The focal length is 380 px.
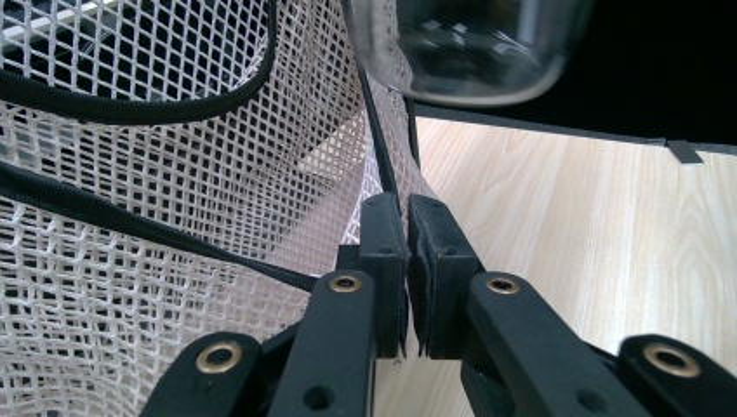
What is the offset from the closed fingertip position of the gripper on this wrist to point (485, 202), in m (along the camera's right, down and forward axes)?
(0.126, -0.015, 0.324)

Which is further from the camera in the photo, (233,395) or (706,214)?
(706,214)

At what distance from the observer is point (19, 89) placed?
92mm

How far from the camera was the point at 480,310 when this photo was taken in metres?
0.069

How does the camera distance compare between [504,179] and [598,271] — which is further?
[504,179]

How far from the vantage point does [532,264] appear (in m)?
0.365

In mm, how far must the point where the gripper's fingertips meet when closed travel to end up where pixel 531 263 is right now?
296

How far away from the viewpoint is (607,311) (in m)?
0.318

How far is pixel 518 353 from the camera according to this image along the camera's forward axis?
56 millimetres

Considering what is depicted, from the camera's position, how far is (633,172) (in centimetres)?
43.7

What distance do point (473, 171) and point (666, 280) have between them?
22.8cm

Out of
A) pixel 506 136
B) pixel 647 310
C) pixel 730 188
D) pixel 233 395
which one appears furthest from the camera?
pixel 506 136

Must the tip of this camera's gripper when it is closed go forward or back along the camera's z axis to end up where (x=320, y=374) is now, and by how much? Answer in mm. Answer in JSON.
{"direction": "back", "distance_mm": 62}

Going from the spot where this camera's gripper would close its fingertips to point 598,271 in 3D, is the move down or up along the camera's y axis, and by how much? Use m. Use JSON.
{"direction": "down", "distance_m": 0.051}

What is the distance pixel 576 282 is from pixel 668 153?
244mm

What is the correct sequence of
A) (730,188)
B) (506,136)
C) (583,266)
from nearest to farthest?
(583,266)
(730,188)
(506,136)

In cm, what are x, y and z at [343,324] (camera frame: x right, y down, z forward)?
(-0.4, 1.9, 6.2)

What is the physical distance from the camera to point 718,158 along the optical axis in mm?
433

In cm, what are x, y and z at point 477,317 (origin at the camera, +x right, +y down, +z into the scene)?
(2.0, 2.0, 7.0)

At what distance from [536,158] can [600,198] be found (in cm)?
9.5

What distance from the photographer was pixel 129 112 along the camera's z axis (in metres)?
0.120

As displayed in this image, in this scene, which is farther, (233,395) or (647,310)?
(647,310)

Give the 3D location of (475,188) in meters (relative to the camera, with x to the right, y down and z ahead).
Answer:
(0.129, -0.025, 0.459)

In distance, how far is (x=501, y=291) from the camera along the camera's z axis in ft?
0.239

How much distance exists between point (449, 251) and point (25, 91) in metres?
0.111

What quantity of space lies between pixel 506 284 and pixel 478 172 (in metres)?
0.423
